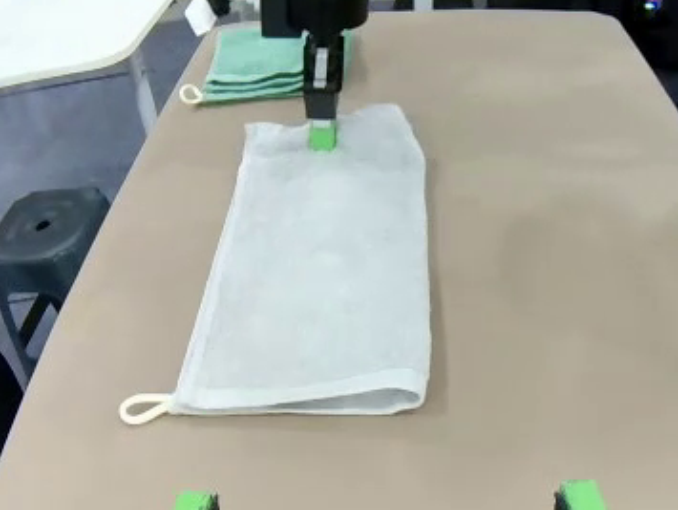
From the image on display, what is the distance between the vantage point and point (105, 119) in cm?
272.9

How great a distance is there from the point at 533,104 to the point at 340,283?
0.347 m

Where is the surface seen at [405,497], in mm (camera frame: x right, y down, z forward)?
(39, 145, 396)

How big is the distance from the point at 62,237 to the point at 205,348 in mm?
1057

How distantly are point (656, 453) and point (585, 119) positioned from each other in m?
0.419

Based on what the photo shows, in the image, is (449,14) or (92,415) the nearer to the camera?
(92,415)

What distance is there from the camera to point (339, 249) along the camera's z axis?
1.884ft

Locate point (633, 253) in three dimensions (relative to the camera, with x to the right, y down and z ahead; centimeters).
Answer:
(24.3, -0.5, 54.1)

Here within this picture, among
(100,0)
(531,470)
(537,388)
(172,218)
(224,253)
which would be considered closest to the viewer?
(531,470)

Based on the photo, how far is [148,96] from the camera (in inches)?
52.90

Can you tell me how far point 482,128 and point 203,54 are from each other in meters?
0.426

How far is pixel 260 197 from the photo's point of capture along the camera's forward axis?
2.106ft

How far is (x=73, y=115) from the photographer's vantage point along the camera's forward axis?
2808 millimetres

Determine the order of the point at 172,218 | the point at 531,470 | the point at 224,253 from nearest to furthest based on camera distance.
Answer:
1. the point at 531,470
2. the point at 224,253
3. the point at 172,218

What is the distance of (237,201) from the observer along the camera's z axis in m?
0.641

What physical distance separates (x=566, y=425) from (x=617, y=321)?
0.106m

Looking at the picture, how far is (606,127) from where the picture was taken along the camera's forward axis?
69.5 cm

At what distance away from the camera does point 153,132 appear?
772 millimetres

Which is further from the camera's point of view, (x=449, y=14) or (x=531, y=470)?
(x=449, y=14)

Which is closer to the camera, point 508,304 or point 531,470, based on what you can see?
point 531,470

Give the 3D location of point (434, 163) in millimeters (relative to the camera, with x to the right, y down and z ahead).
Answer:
(91, -89, 661)

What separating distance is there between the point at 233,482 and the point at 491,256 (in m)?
0.273

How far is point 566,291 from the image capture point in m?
0.514
